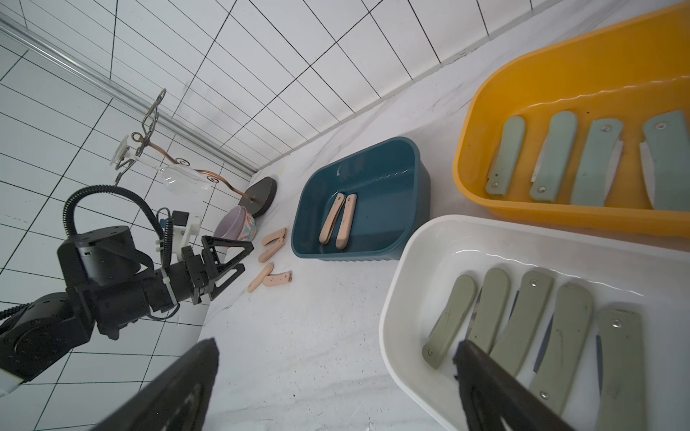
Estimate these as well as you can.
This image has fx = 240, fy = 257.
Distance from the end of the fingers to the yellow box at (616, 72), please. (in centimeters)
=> 34.6
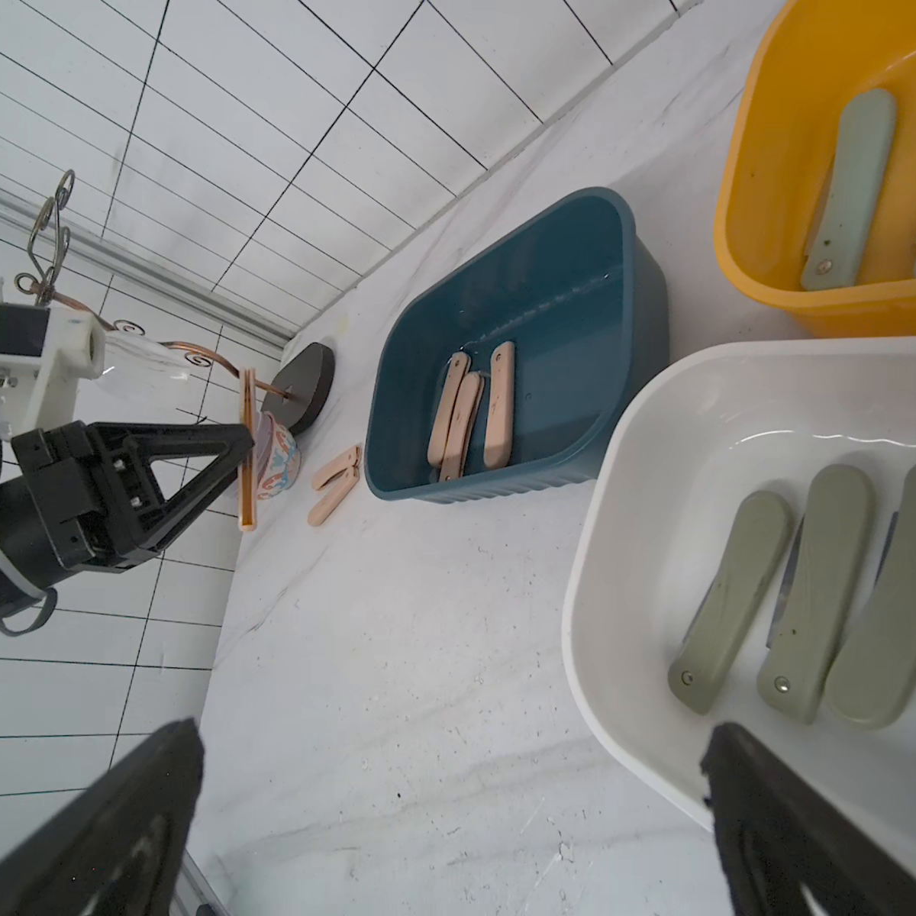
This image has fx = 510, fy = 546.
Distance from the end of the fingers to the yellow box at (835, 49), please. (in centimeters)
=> 32.8
